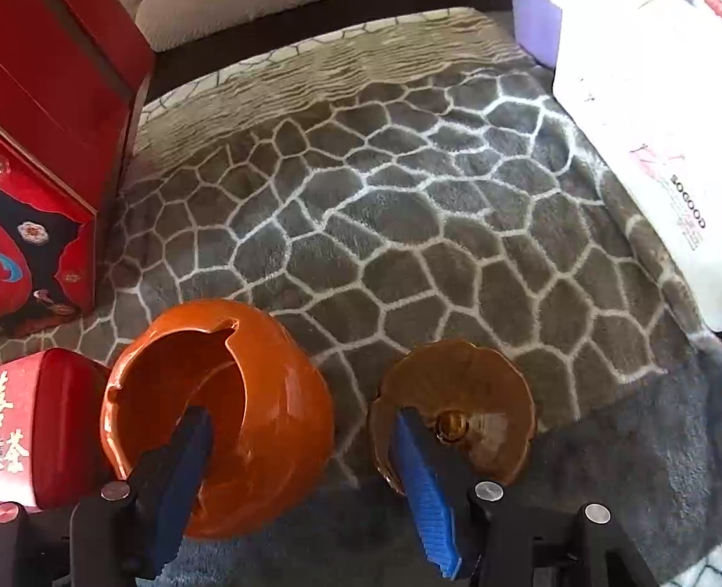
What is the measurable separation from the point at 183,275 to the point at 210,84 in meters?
0.201

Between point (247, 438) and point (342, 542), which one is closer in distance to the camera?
point (247, 438)

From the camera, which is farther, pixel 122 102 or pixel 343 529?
pixel 122 102

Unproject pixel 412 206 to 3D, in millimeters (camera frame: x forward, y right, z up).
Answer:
(193, 26, 43)

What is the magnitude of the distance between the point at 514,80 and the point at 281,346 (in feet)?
0.700

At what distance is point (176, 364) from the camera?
0.440 ft

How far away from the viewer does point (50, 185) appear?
4.49 inches

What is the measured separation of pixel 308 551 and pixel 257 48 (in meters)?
0.829

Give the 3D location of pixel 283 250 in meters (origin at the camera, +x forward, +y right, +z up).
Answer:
(0.196, -0.039, 0.022)

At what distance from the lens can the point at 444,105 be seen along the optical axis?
22.0 cm

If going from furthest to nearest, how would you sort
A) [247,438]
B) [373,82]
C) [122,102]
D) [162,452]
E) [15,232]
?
[373,82] → [122,102] → [15,232] → [247,438] → [162,452]

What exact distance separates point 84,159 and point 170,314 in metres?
0.086

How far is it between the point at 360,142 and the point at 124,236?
167 millimetres

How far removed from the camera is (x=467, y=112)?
0.214m

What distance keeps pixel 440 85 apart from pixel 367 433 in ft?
0.706

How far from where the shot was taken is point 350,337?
0.169 m

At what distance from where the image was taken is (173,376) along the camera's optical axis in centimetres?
13.6

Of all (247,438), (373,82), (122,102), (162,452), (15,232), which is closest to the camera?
(162,452)

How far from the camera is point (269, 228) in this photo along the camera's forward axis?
0.205 meters

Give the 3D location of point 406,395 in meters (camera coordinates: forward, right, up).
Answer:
(0.143, 0.018, -0.038)

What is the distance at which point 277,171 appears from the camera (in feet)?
0.730

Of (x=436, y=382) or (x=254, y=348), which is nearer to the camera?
(x=254, y=348)

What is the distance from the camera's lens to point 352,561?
12.8 centimetres
